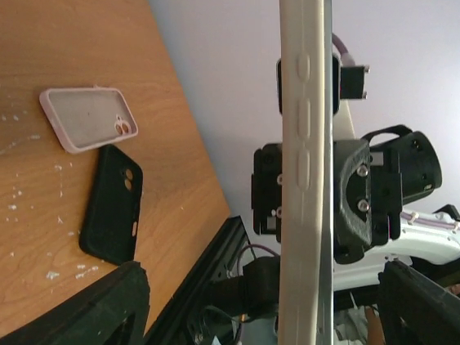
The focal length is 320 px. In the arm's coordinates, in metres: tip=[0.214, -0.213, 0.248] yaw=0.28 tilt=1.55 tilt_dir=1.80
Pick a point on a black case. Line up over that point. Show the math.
Black case: pixel (108, 239)
Going straight down, the gripper lands at: (263, 280)
Gap right in the image ≈ 0.092 m, after correcting for the viewing angle (in raw pixels, the point is left of the landing spot)
Gap up in the image ≈ 0.215 m
Image right, in the arm's axes = (cos(yaw), sin(yaw)) = (cos(0.28), sin(0.28)) = (0.961, 0.276)
Image up, in the arm's axes = (-sin(yaw), cos(yaw)) = (-0.276, 0.961)
Move = gap right × image right + gap up × image up = 0.092 × (0.961, 0.276) + 0.215 × (-0.276, 0.961) = (0.029, 0.232) m
Target = tip + move = (0.214, -0.213) + (0.029, 0.232) = (0.243, 0.019) m
Length of the move = √(0.029² + 0.232²) = 0.234 m
Lined up already (within 0.02 m)? 0.234 ≥ 0.02, so no
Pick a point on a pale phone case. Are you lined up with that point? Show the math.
Pale phone case: pixel (90, 118)
Going straight down, the gripper lands at: (263, 280)
Gap right in the image ≈ -0.028 m
Gap up in the image ≈ 0.320 m
Image right, in the arm's axes = (cos(yaw), sin(yaw)) = (cos(0.28), sin(0.28)) = (0.961, 0.276)
Image up, in the arm's axes = (-sin(yaw), cos(yaw)) = (-0.276, 0.961)
Move = gap right × image right + gap up × image up = -0.028 × (0.961, 0.276) + 0.320 × (-0.276, 0.961) = (-0.115, 0.300) m
Target = tip + move = (0.214, -0.213) + (-0.115, 0.300) = (0.099, 0.087) m
Length of the move = √((-0.115)² + 0.300²) = 0.321 m
Lined up (within 0.02 m)? 0.321 ≥ 0.02, so no
